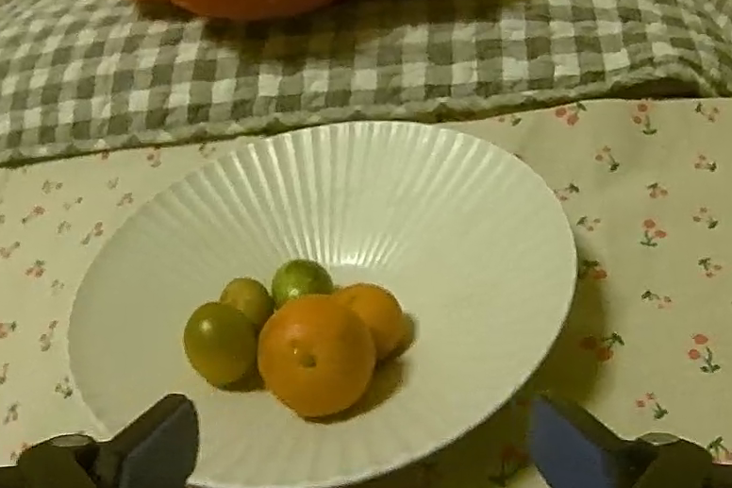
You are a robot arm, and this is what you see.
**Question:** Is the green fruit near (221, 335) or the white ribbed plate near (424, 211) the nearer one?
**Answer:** green fruit

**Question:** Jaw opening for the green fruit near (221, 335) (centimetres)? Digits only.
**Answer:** 3.1

